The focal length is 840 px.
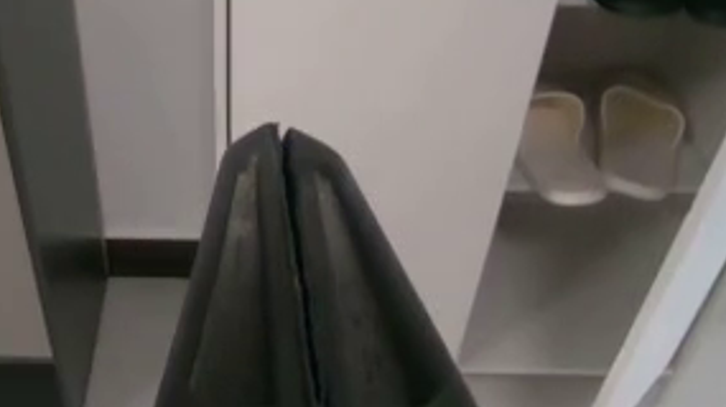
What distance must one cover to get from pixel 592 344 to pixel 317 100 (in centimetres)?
55.8

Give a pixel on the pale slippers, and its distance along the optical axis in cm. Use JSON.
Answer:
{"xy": [605, 146], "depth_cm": 101.9}

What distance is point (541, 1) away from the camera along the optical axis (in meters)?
0.734

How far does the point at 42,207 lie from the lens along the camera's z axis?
88.3cm

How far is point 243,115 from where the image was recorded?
0.766 m

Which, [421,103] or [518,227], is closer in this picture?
[421,103]

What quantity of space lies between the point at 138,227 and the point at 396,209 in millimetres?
559

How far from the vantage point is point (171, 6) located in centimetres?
104.0

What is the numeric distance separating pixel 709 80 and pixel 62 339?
805mm

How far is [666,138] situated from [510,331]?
30.1 centimetres

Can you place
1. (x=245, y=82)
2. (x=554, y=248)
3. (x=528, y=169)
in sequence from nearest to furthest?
(x=245, y=82) < (x=528, y=169) < (x=554, y=248)

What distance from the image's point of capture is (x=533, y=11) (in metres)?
0.740

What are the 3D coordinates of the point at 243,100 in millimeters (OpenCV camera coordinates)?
(-112, -94, 767)

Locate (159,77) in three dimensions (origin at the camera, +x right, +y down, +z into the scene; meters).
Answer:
(-0.276, -0.170, 1.108)

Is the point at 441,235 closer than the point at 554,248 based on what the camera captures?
Yes

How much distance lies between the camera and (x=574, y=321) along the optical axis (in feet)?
3.793

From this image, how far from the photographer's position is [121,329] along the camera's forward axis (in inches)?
48.45

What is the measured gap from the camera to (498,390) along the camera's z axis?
1.169 metres
